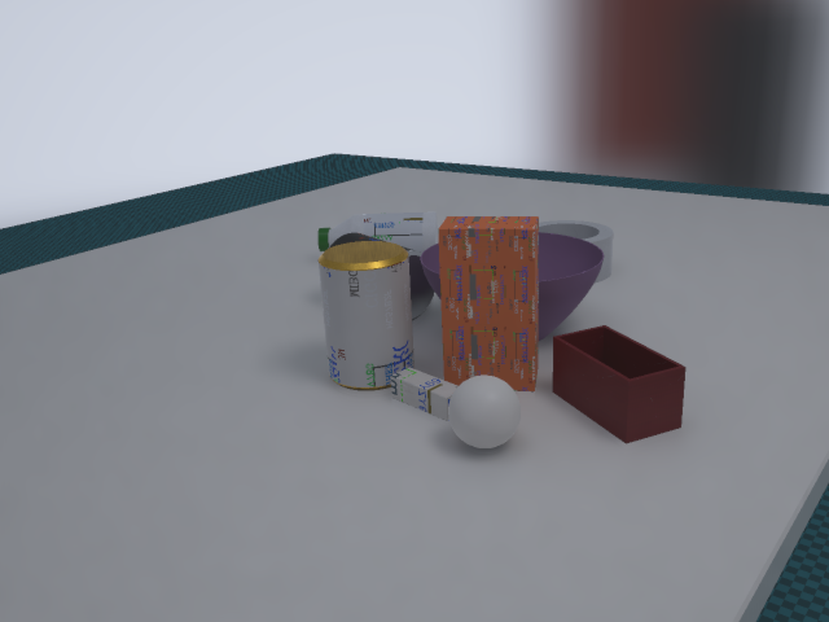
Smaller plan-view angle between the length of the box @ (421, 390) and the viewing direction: 43°
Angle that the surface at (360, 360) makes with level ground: 90°
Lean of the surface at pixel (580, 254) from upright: 20°
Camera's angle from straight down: 70°
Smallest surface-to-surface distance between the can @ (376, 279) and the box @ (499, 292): 30 mm
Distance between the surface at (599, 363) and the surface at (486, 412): 97 mm
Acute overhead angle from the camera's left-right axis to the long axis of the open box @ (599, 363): 66°
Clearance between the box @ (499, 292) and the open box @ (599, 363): 14 mm
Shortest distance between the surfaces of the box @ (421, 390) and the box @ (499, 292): 20 mm
